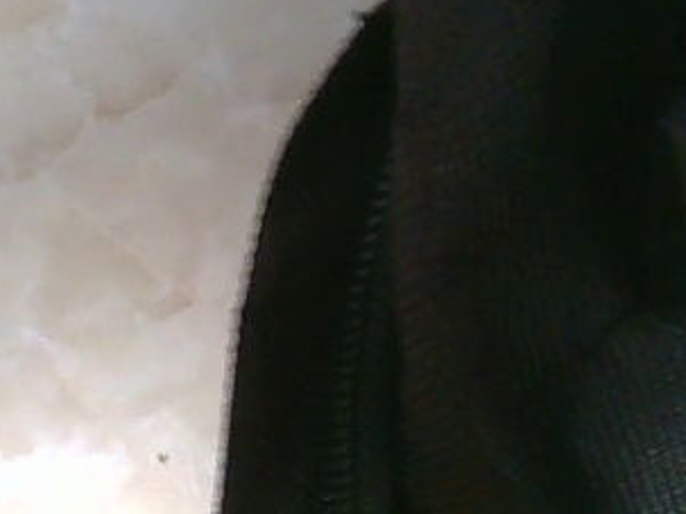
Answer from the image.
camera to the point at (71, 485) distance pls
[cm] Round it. Looks like 21 cm.
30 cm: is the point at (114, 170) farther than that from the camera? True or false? False
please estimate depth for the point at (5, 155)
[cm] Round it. Depth: 19 cm.
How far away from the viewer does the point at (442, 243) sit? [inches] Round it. 4 in.
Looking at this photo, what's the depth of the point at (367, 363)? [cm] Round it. Somewhere near 10 cm.
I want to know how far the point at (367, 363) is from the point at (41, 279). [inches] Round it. About 5 in.
